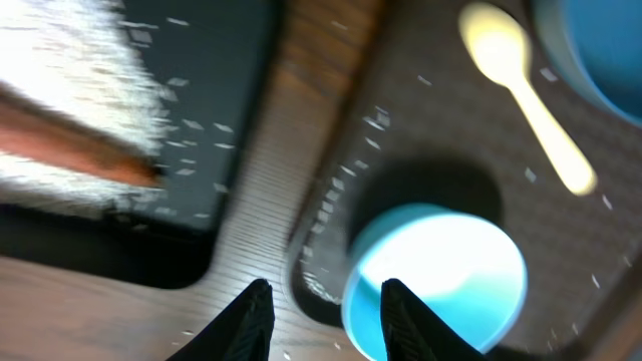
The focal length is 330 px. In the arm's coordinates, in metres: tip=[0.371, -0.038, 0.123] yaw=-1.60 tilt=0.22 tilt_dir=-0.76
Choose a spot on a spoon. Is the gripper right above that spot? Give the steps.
Spoon: at (494, 35)
Going straight down, the gripper lands at: (292, 174)
Offset right in the image ≈ 0.126 m
Offset up in the image ≈ 0.090 m
Image right, in the arm's axes = (cos(yaw), sin(yaw)) = (cos(-1.60), sin(-1.60)) = (-0.029, -1.000)
Image up, in the arm's axes = (-sin(yaw), cos(yaw)) = (1.000, -0.029)
Move = offset right · image right + offset up · image up = 0.126 · (-0.029, -1.000) + 0.090 · (1.000, -0.029) = (0.086, -0.129) m
Goal = tip + move = (0.371, -0.038) + (0.086, -0.129) = (0.457, -0.167) m
Length of the move = √(0.086² + (-0.129)²) = 0.155 m
Lined up (within 0.02 m)? 0.155 ≥ 0.02, so no
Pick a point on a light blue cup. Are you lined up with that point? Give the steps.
Light blue cup: at (435, 247)
Going straight down, the gripper lands at: (292, 174)
Offset right in the image ≈ 0.108 m
Offset up in the image ≈ -0.059 m
Image right, in the arm's axes = (cos(yaw), sin(yaw)) = (cos(-1.60), sin(-1.60)) = (-0.029, -1.000)
Image up, in the arm's axes = (-sin(yaw), cos(yaw)) = (1.000, -0.029)
Move = offset right · image right + offset up · image up = 0.108 · (-0.029, -1.000) + (-0.059) · (1.000, -0.029) = (-0.062, -0.106) m
Goal = tip + move = (0.371, -0.038) + (-0.062, -0.106) = (0.309, -0.144) m
Length of the move = √((-0.062)² + (-0.106)²) = 0.123 m
Lined up (within 0.02 m)? 0.123 ≥ 0.02, so no
